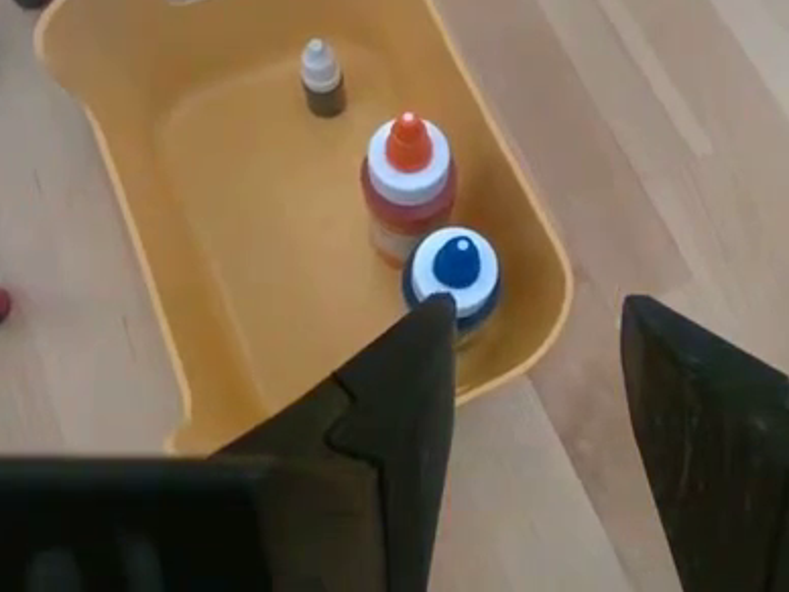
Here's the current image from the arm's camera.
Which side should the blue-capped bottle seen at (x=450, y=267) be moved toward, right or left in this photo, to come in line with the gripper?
Right.
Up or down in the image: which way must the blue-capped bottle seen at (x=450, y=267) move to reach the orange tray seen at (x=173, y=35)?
Up.
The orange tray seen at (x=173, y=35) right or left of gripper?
Left.
